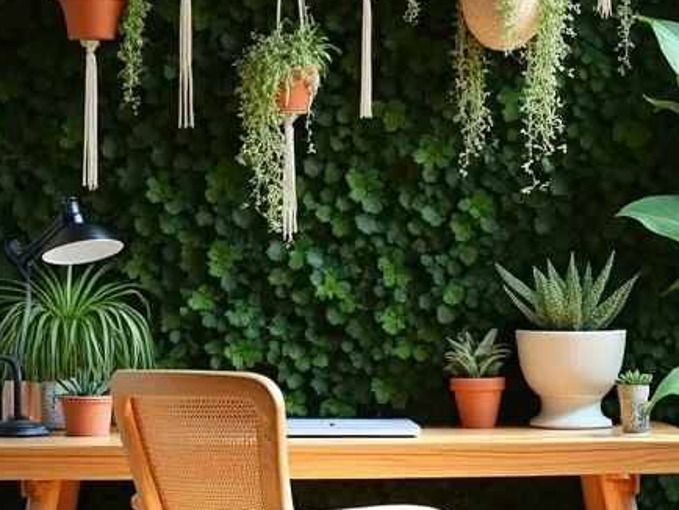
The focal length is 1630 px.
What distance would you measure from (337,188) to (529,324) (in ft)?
2.10

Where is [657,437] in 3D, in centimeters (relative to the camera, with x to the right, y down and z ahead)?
(77, 44, 390)

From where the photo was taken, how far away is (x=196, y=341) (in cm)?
442

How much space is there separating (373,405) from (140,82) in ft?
3.55

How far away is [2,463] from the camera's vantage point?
375cm

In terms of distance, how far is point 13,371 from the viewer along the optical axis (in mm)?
4085

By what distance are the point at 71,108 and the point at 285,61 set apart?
0.63 meters

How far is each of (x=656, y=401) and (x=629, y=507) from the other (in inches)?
10.4

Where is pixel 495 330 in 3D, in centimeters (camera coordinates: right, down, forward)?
(42, 21, 440)

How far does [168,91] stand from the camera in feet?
14.6

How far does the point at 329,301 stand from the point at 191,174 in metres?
0.51

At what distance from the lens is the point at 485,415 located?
4.26 meters

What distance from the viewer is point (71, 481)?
4.09 meters

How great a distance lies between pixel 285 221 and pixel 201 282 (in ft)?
0.94

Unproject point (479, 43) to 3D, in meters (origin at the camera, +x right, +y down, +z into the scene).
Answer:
(0.38, -0.57, 4.39)

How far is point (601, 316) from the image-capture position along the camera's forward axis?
14.0ft

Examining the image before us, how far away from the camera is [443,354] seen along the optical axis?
443 centimetres

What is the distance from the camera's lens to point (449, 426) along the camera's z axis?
4.34 metres
